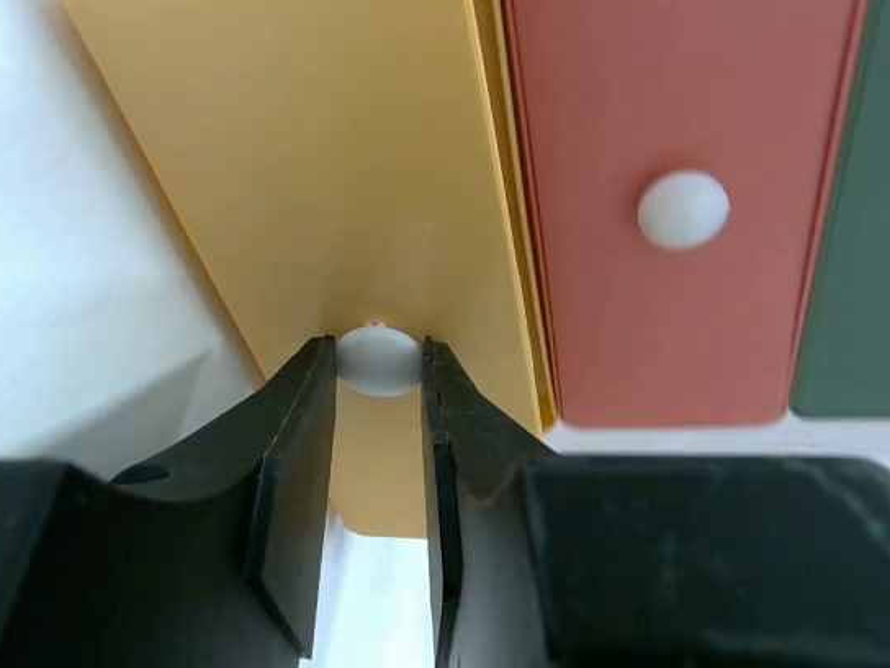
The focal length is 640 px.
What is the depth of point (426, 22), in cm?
10.2
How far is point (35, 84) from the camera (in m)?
0.106
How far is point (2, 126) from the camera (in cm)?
9.8
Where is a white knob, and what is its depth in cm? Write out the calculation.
Pixel: (684, 208)
Opposite edges: (638, 210), (728, 210)
Apparent size = 728 − 638 = 90 px
True size ≈ 2.2 cm
Distance = focal length × true size / apparent size = 640 × 2.2 / 90 = 15.6 cm
